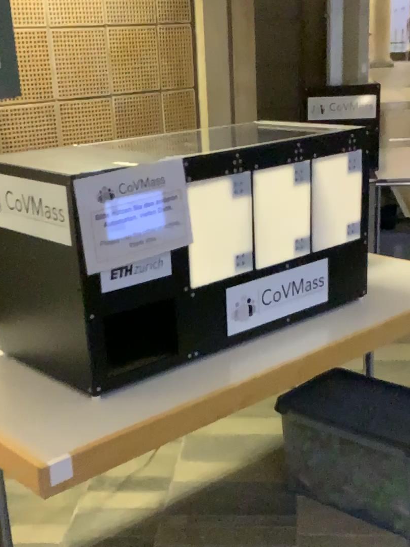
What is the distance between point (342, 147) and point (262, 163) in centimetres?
30

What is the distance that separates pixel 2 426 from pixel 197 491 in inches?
49.4

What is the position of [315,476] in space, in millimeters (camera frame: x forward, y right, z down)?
(2737, 375, 686)

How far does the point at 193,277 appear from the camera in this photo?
2.02 meters

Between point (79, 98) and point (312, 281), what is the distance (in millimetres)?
1263

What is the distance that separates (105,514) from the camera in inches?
107

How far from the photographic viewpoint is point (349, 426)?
8.35 ft

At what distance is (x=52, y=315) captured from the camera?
1.92 m

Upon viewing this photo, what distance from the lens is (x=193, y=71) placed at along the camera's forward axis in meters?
3.44

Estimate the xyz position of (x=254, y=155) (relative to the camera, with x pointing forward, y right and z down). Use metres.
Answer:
(2.06, 0.13, -0.30)

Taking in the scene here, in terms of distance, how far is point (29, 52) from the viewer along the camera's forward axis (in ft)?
9.45

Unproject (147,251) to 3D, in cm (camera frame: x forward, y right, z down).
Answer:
(188, -13, -5)

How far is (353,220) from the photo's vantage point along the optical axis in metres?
2.39

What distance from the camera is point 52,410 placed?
182 centimetres

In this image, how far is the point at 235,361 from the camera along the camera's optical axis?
2.04 meters
